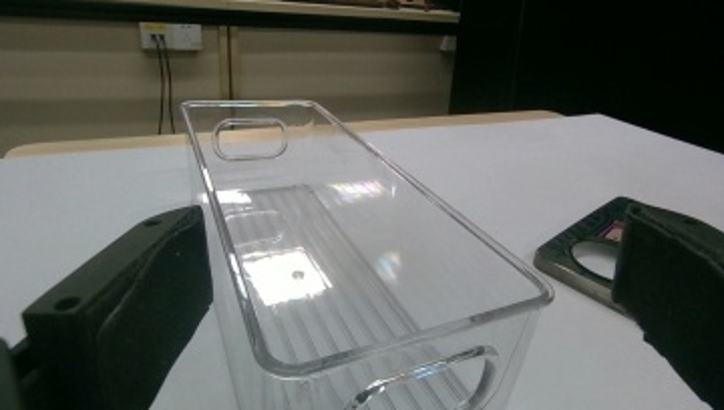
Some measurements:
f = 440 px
From point (284, 169), how far is point (13, 179) in m? Round it. Answer in a sentence.
They're about 0.21 metres apart.

From point (686, 107), how far is point (552, 386) in m? Round it. Answer in a sentence.
They're about 1.28 metres apart.

From point (117, 1), how far is point (31, 41) in m? Round it. Answer in a sentence.
They're about 0.46 metres apart.

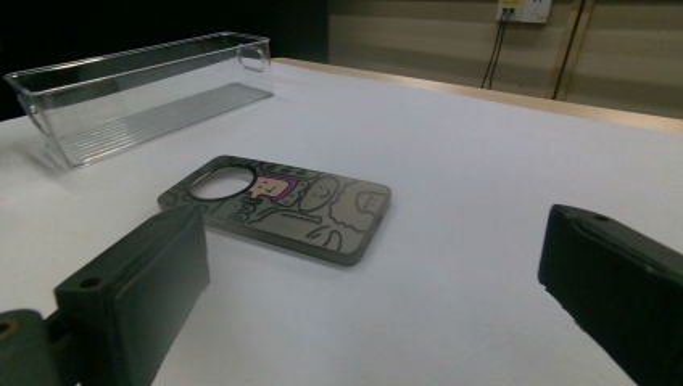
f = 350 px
From point (397, 295), how far is point (248, 105) in m? Round it. Answer in a sentence.
They're about 0.34 metres apart.

From point (424, 344), how far is point (380, 349) in m? Round it. Answer in a sentence.
They're about 0.02 metres apart.

From point (113, 44), how far is point (662, 36) in m? Round it. Answer in a sentence.
They're about 1.59 metres apart.

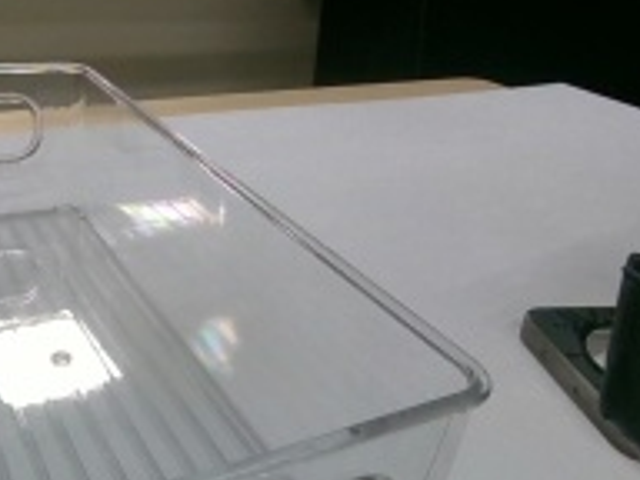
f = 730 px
From point (148, 255), how far is point (618, 268) in m? Round it. Answer in a sentence.
They're about 0.24 metres apart.

From point (5, 131), how far is point (165, 91) in m? Round it. Answer in a sentence.
They're about 1.54 metres apart.

From point (145, 398), how far is point (438, 461) in m? Round it. Answer in a sentence.
They're about 0.12 metres apart.

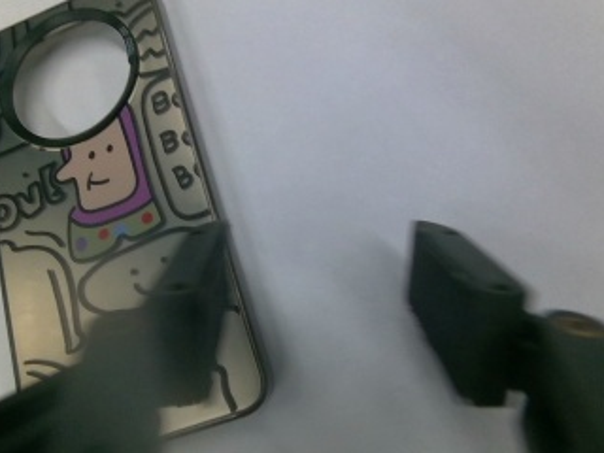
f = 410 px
From point (491, 272), how far is point (365, 397) in m? Round it. Answer in a sentence.
They're about 0.06 metres apart.

From point (442, 414), how far is point (353, 287) in m? Round it. Answer in a sentence.
They're about 0.04 metres apart.

From point (412, 385), how far is point (508, 218) in m? Round it. Answer in a sentence.
They're about 0.06 metres apart.

